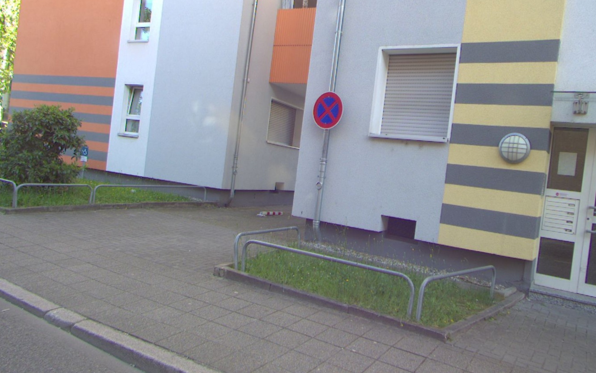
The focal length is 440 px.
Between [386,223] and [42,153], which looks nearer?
[386,223]

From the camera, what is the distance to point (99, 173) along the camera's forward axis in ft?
48.3

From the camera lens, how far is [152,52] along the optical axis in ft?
44.0

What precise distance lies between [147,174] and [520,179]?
35.5 feet

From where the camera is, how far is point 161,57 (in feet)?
43.4

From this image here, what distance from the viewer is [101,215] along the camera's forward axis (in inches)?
365

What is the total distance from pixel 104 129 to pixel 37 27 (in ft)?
16.8

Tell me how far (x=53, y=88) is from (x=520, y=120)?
1528cm

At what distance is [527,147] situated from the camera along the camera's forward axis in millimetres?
5524

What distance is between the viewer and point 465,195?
603 centimetres

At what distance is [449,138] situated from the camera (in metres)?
6.17

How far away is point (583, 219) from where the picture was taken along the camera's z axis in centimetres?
555

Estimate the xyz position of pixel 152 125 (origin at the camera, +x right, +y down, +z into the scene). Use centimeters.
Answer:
(-426, -173, 1334)

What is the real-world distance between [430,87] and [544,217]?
245 centimetres

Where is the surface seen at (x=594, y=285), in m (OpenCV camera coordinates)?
(3.84, 1.24, 5.43)

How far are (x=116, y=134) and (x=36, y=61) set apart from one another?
191 inches

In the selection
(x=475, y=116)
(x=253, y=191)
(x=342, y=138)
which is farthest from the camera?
(x=253, y=191)

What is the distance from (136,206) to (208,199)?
251cm

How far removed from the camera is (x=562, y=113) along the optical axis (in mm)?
5394

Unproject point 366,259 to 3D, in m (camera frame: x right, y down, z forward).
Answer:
(1.06, 1.06, 6.62)

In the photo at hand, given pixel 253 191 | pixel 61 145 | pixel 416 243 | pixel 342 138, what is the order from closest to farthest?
pixel 416 243
pixel 342 138
pixel 61 145
pixel 253 191

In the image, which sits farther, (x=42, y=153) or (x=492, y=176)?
(x=42, y=153)

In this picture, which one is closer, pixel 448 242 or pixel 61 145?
pixel 448 242
